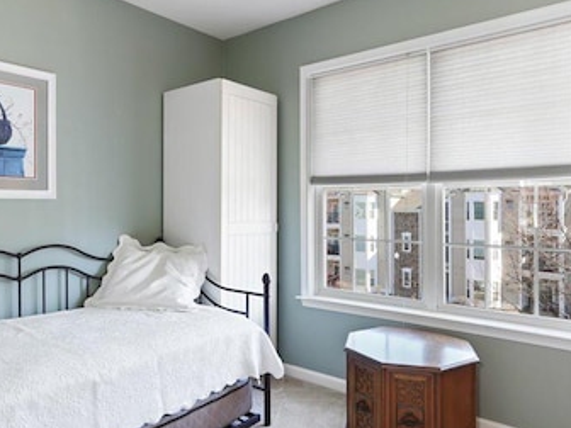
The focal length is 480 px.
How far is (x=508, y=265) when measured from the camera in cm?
265

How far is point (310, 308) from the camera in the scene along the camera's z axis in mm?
3391

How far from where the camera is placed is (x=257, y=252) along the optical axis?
133 inches

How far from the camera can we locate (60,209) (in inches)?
109

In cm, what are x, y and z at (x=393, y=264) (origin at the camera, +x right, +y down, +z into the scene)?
(68, 32, 308)

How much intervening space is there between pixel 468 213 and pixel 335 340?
1215 millimetres

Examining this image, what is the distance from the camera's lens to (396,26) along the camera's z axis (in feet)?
9.69

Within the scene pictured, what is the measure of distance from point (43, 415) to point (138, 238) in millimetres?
1708

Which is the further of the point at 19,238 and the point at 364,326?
the point at 364,326

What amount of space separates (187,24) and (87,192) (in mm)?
1511

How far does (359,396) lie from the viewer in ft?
7.97

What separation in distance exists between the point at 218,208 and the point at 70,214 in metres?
0.90

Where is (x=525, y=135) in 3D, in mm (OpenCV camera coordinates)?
(1236, -409, 2527)

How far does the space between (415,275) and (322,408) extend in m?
1.00

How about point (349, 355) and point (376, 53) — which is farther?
point (376, 53)

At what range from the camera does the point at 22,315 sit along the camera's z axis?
2.61 meters

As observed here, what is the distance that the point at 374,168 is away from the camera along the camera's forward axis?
3104 millimetres

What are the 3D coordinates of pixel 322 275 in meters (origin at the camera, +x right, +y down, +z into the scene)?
(0.25, 0.44, 3.40)

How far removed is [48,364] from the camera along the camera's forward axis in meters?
1.79

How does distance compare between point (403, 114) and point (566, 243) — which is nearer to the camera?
point (566, 243)

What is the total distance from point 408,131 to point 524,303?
3.80 feet
